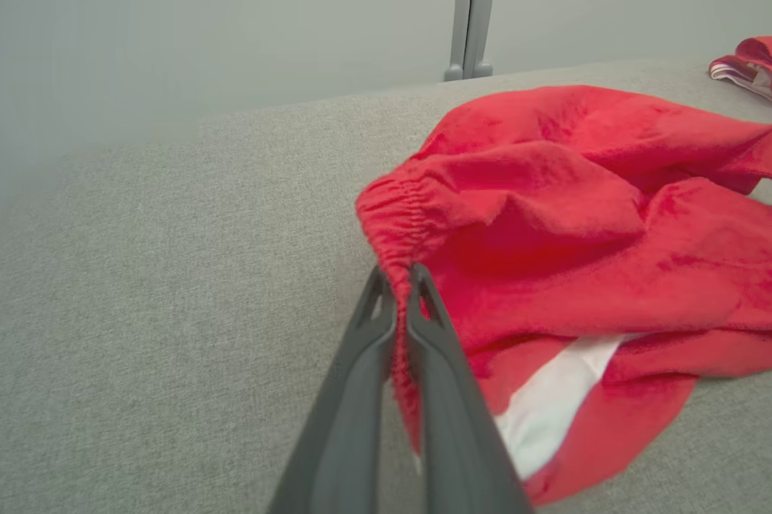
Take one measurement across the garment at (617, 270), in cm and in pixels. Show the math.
Actual size ~ 17.7 cm
Opposite edges: (519, 91), (687, 397)
Apparent size = sqrt((687 - 519)**2 + (397 - 91)**2) = 349 px
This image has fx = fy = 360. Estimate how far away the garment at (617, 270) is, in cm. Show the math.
Distance = focal length * actual size / apparent size = 360 * 17.7 / 349 = 18.3 cm
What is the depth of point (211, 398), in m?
0.175
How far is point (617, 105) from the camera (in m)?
0.243
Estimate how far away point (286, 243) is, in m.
0.237
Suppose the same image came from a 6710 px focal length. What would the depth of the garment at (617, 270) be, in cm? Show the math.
Distance = focal length * actual size / apparent size = 6710 * 17.7 / 349 = 340.3 cm
